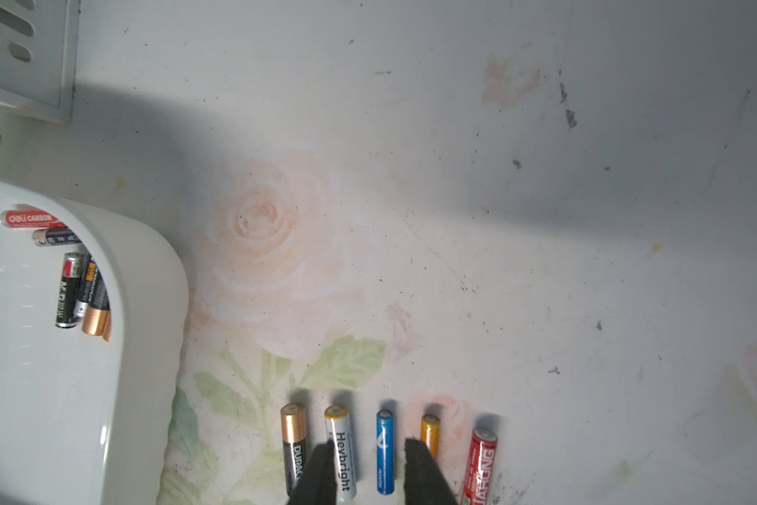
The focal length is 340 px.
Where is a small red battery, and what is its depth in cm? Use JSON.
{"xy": [483, 437], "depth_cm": 18.5}
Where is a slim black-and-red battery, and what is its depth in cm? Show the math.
Pixel: (72, 268)
Opposite edges: (65, 327), (74, 252)
Span in pixels = √((74 - 65)² + (327 - 252)²) = 76 px
Actual span ≈ 4.4 cm
Distance = focal length × actual span / span in pixels = 340 × 4.4 / 76 = 19.7 cm
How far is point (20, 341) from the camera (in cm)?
22.1
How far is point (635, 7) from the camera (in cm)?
16.7
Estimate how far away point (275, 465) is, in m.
0.210
